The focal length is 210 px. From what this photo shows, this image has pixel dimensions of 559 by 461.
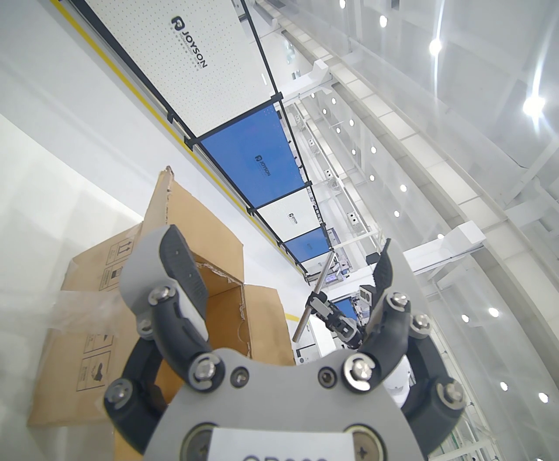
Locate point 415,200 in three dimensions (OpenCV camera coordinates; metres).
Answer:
(3.851, -0.891, 6.047)

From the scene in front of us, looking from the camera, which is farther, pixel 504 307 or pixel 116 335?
pixel 504 307

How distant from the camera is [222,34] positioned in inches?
64.19

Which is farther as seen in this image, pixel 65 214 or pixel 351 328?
pixel 351 328

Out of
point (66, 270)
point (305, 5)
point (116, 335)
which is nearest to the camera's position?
point (116, 335)

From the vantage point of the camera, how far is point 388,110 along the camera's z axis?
19.739 ft

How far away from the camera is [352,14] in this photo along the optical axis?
5.596m

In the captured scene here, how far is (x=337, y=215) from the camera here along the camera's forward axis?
753.1 centimetres

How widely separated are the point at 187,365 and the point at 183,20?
7.669 feet

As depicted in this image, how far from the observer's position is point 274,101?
218.8 cm

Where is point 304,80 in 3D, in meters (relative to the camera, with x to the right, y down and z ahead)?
(0.659, -5.148, 6.994)

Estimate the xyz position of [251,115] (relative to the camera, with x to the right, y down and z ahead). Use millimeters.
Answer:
(-362, -1270, 2260)

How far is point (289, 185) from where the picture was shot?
328.9cm

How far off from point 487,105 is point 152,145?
598.0cm

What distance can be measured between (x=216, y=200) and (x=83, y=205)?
216.4 cm

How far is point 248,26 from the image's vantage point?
5.376 feet

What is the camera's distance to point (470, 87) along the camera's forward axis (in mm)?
3993

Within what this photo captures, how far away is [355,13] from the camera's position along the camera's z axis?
5499mm

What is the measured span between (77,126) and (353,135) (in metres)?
8.019

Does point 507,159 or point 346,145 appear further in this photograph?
point 346,145

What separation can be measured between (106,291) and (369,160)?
8189 mm

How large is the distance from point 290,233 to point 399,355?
4258 millimetres

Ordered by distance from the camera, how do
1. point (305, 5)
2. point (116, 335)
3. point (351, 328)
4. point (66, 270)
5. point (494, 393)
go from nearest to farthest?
point (116, 335)
point (66, 270)
point (351, 328)
point (494, 393)
point (305, 5)
